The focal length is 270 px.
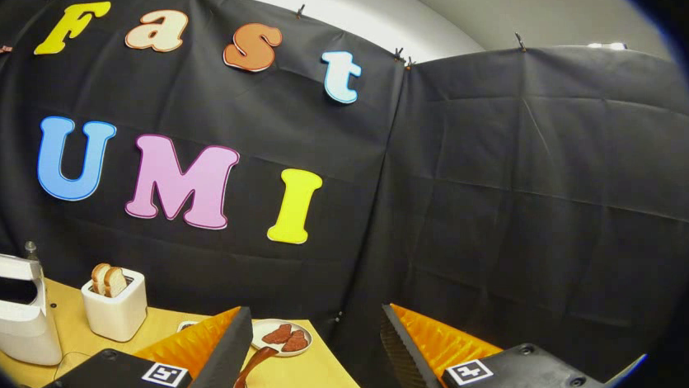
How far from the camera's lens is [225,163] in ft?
2.665

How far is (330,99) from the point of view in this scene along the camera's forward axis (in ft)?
3.512

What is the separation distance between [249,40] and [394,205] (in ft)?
3.233

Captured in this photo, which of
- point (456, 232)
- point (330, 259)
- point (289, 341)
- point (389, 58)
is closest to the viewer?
point (289, 341)

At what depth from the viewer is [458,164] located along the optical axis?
940 mm

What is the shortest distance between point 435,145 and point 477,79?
0.410 m

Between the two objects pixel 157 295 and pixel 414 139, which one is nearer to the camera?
pixel 157 295

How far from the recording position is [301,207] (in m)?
0.975

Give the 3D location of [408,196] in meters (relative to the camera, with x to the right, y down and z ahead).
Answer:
(0.260, 0.014, 1.055)

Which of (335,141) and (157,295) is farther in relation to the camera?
(335,141)

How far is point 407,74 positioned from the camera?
49.79 inches

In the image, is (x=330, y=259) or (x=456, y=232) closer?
(x=456, y=232)

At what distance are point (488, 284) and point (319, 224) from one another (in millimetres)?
673

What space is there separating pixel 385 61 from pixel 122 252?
156.3cm

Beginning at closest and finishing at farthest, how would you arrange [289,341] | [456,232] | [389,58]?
[289,341]
[456,232]
[389,58]

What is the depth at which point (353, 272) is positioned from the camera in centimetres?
112.8

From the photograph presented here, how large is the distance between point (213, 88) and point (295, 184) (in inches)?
19.74

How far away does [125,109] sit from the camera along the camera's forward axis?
0.598 m

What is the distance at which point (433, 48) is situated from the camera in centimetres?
167.5

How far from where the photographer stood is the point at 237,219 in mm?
844

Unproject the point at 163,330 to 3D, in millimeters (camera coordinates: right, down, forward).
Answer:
(-486, 439, 510)

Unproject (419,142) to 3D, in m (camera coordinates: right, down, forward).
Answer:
(0.328, -0.251, 1.103)

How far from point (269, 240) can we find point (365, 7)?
1682 mm
